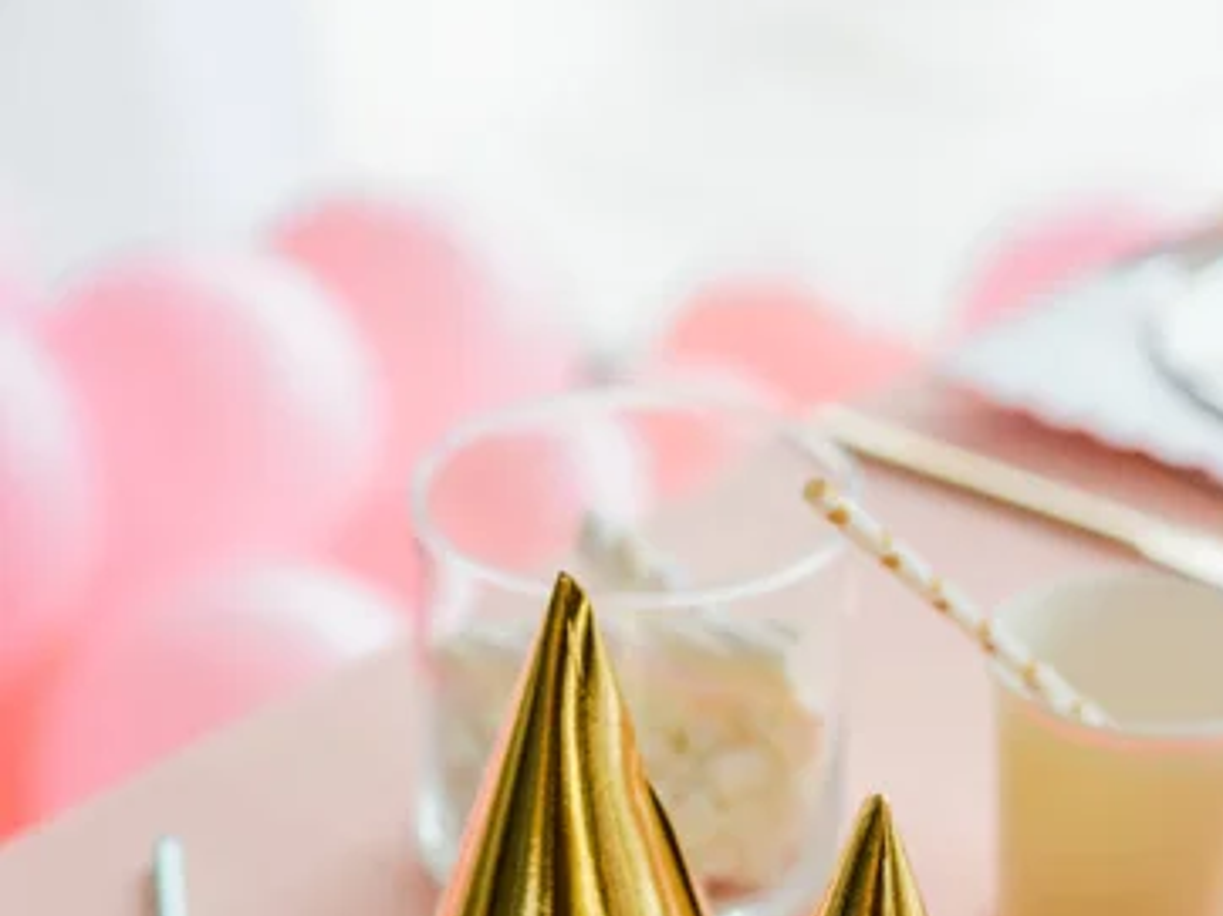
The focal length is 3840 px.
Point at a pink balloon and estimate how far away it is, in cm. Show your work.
Location: (197, 667)
Edge pixels: (35, 748), (376, 589)
Size in the image = sqrt((376 - 35)^2 + (748 - 589)^2) = 376 px
Real size ≈ 13.9 cm
Depth = focal length * real size / size in the image = 3840 * 13.9 / 376 = 142.0 cm
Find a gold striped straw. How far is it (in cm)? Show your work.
Location: (951, 603)
Edge pixels: (809, 485), (1099, 728)
Size in the image = sqrt((1099 - 809)^2 + (728 - 485)^2) = 378 px
Real size ≈ 8.6 cm
Depth = focal length * real size / size in the image = 3840 * 8.6 / 378 = 87.4 cm
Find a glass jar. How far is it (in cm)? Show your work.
Location: (663, 616)
Edge pixels: (508, 414), (826, 880)
Size in the image = sqrt((826 - 508)^2 + (880 - 414)^2) = 564 px
Real size ≈ 13.7 cm
Depth = focal length * real size / size in the image = 3840 * 13.7 / 564 = 93.3 cm
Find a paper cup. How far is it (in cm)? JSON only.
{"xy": [1140, 779], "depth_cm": 88.5}
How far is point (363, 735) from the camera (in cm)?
101.1
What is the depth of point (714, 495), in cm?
106.8
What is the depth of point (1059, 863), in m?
0.90
